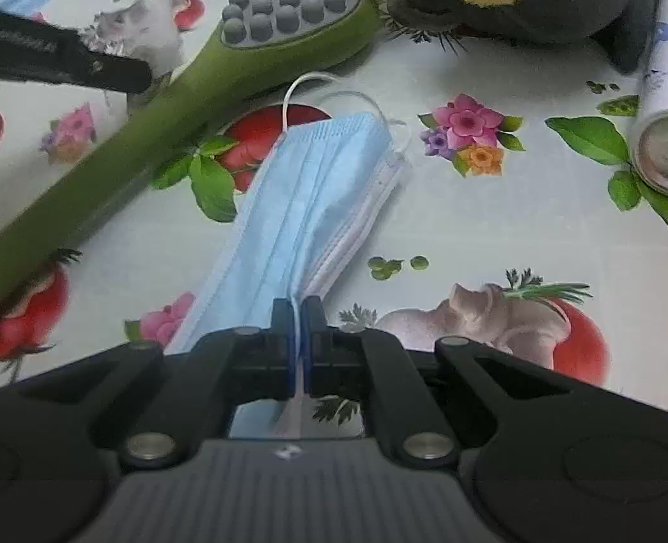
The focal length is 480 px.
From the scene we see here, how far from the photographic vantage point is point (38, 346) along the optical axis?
200 millimetres

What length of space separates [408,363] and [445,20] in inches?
11.34

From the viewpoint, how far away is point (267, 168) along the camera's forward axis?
0.690ft

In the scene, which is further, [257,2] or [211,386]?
[257,2]

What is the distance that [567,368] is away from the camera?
180 mm

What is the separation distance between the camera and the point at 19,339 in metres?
0.201

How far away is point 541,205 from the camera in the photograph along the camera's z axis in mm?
220

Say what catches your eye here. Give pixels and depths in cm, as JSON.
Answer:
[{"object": "fruit-print cloth", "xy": [506, 235], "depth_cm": 21.4}, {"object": "blue face mask", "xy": [316, 197], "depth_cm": 19.3}]

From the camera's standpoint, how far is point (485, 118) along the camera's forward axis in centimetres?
25.0

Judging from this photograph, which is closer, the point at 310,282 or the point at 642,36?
the point at 310,282

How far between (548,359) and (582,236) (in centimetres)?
6.7

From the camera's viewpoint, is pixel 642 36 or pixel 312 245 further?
pixel 642 36

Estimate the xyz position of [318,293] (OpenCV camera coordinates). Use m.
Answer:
(-0.006, 0.008, 0.179)

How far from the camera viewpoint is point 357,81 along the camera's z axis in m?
0.272

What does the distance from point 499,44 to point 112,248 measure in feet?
0.895

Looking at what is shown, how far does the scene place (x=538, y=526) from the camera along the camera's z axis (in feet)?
0.161

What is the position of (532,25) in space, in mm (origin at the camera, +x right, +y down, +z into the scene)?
(117, -134, 228)

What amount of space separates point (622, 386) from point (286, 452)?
0.170 meters
